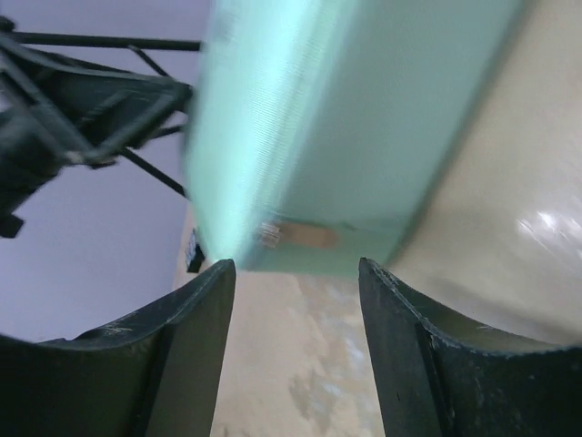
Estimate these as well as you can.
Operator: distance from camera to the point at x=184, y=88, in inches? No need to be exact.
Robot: I'd estimate 11 in.
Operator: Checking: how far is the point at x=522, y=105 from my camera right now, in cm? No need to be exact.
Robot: The camera is 15 cm from the point at x=522, y=105.
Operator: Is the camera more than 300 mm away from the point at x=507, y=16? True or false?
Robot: false
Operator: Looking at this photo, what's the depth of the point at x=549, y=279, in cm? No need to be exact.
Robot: Roughly 13 cm from the viewpoint.
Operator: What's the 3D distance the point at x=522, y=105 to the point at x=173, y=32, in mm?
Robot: The distance is about 759 mm.
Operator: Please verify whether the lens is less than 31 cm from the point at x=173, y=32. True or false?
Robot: false
